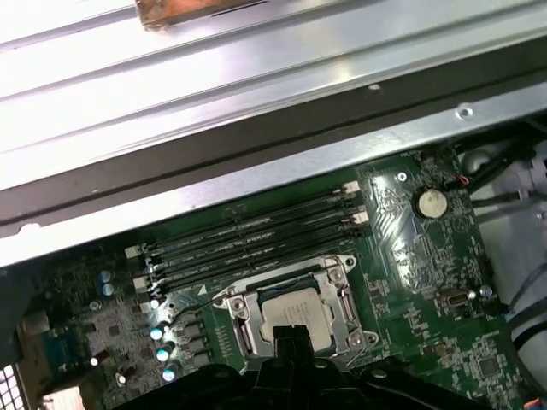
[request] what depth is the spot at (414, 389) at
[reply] 99mm
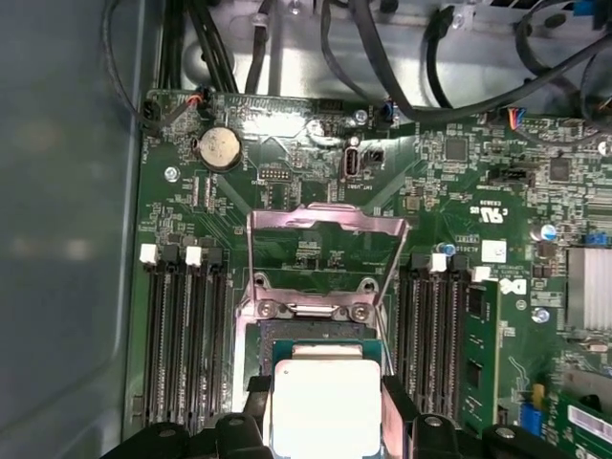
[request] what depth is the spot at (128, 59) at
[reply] 175mm
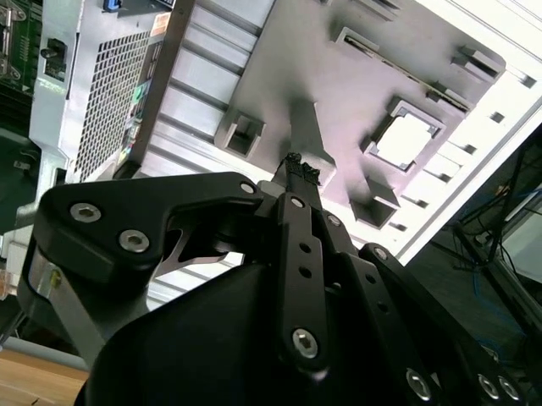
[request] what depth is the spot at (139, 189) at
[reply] 89mm
